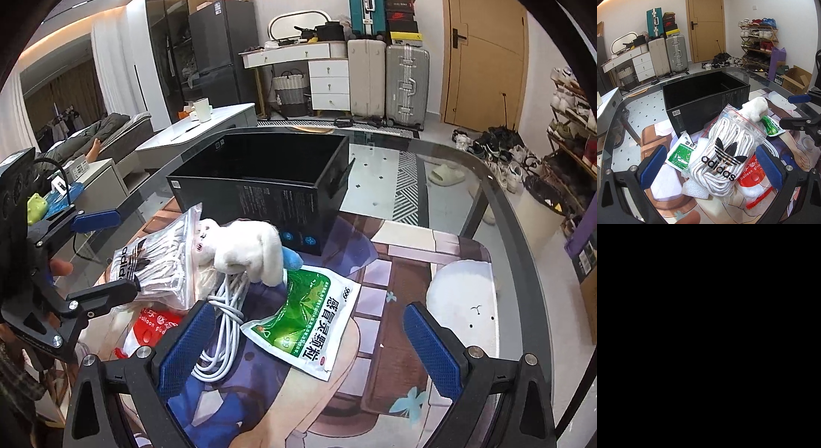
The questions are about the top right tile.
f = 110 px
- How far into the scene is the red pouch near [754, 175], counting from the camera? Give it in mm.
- 116 mm
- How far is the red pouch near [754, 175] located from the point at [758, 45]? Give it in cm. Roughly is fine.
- 182 cm
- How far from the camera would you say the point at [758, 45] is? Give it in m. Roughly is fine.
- 1.31 m
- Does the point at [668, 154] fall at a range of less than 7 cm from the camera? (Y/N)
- N
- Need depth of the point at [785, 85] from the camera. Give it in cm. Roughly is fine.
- 107 cm
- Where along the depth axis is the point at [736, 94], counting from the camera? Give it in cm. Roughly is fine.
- 20 cm
